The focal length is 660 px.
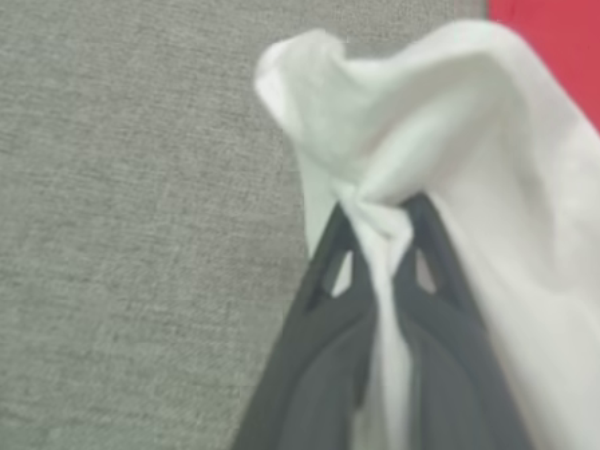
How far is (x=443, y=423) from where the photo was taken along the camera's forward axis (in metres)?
0.067

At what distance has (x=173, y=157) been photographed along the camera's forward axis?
175mm

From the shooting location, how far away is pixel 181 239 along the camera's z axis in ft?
0.521

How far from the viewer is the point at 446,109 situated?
0.083 meters

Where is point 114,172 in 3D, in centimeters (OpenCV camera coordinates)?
(-4.5, -1.4, 16.9)

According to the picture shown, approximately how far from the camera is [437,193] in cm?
9.0

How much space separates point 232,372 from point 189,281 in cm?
2.4

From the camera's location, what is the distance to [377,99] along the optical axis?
0.083 m

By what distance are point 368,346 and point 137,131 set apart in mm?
122

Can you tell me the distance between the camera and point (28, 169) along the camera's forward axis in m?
0.167

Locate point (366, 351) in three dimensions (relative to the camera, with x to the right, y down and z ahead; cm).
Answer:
(0.7, 1.4, 7.4)

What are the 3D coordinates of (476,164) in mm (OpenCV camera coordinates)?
(24, -8, 88)

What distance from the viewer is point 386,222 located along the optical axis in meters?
0.084

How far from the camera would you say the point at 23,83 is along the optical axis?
185mm
